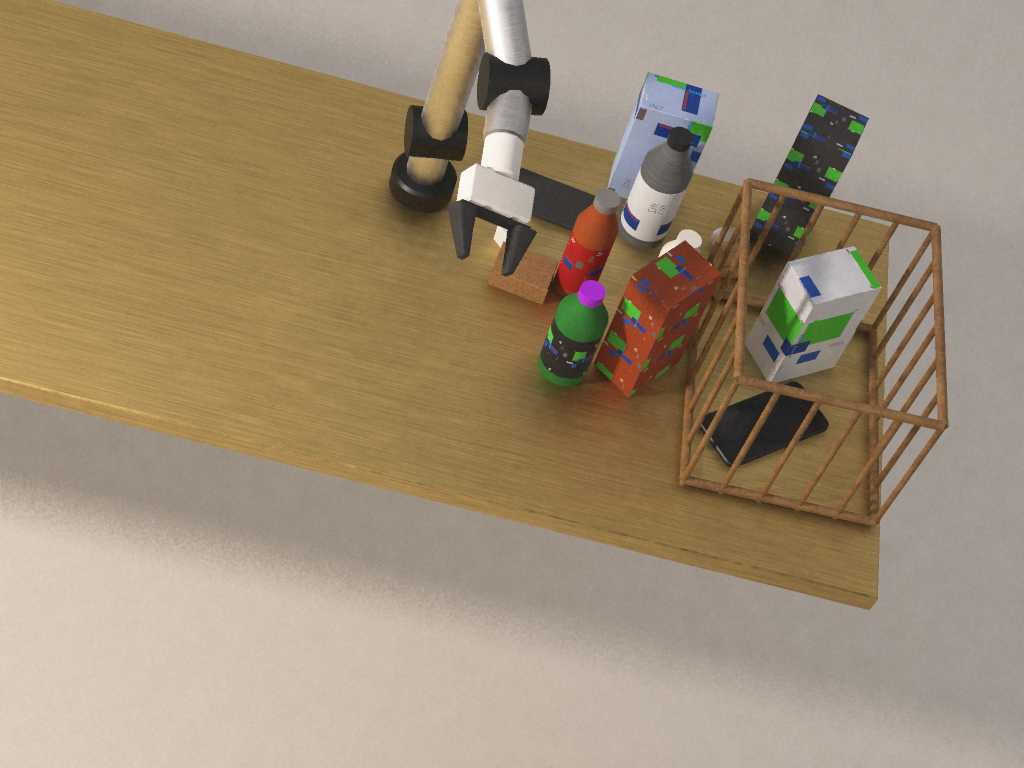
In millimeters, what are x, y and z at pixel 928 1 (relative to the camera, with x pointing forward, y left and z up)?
(4160, -921, 846)

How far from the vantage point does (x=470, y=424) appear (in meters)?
2.201

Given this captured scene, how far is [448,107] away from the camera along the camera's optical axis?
2229mm

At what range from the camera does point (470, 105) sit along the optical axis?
3.659 m

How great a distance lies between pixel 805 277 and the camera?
2229mm

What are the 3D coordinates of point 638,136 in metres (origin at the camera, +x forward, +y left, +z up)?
(2.377, -0.160, 0.313)

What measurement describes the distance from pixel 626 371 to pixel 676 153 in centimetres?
28.1

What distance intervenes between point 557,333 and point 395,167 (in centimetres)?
33.2

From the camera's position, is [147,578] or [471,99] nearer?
[147,578]

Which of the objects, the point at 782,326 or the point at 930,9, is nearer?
the point at 782,326

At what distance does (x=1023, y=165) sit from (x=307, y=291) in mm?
2136

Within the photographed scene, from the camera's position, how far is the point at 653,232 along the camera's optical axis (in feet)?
7.868

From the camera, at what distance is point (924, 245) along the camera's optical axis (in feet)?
7.483

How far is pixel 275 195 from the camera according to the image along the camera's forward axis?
2339 mm

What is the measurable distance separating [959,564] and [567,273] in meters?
1.274

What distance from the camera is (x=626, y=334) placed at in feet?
7.276

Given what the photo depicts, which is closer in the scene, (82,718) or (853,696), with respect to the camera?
(82,718)
